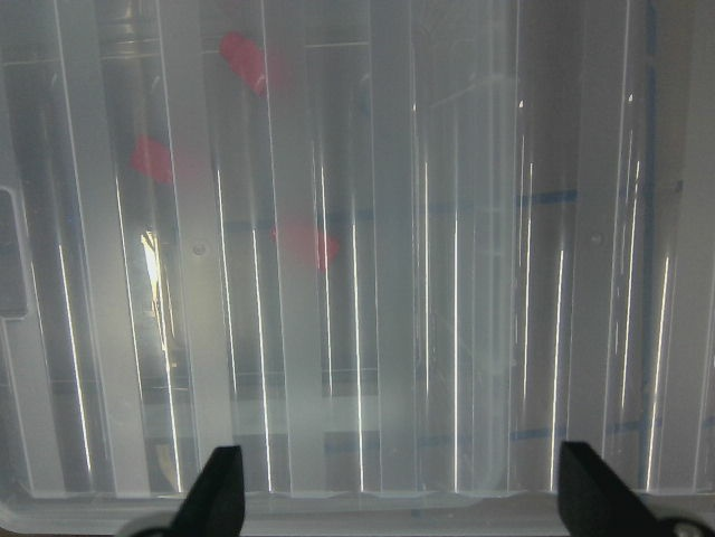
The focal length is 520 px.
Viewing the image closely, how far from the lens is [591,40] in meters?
0.30

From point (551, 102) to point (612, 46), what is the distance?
0.04m

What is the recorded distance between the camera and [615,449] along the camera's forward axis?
34.3 cm

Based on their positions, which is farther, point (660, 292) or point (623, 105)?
point (660, 292)

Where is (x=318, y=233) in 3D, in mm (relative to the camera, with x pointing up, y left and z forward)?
(20, 28, 325)

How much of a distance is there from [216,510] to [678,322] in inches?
12.32

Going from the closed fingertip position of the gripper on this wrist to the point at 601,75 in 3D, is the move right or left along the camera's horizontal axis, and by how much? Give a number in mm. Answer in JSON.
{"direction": "right", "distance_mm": 127}

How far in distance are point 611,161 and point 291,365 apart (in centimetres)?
23.7

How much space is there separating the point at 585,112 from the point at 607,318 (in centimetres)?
12.8

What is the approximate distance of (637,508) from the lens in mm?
111

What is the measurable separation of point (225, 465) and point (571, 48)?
0.944ft

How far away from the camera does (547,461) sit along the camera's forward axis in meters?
0.35

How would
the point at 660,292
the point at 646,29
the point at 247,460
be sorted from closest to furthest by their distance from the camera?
the point at 646,29 → the point at 660,292 → the point at 247,460

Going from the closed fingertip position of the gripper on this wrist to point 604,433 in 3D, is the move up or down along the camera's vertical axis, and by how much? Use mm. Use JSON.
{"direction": "down", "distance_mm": 52}

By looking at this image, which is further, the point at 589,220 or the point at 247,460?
the point at 247,460

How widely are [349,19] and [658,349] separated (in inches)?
11.02

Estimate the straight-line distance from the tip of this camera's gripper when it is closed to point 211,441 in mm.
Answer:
230

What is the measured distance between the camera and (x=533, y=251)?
0.32 metres

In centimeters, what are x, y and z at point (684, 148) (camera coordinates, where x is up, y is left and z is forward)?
(6.9, -19.0, 30.6)

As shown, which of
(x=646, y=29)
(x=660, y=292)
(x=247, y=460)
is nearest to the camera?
(x=646, y=29)

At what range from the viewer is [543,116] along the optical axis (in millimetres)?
306

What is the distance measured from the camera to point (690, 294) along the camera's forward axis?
0.32m

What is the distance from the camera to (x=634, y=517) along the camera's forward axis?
0.11 meters

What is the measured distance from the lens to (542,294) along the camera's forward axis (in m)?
0.33

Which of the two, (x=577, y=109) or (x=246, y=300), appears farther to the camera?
(x=246, y=300)

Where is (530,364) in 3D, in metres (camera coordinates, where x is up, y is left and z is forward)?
(-0.064, -0.107, 0.335)

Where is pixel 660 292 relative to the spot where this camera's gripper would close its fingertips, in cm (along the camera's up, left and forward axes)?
(4.3, -17.5, 16.3)
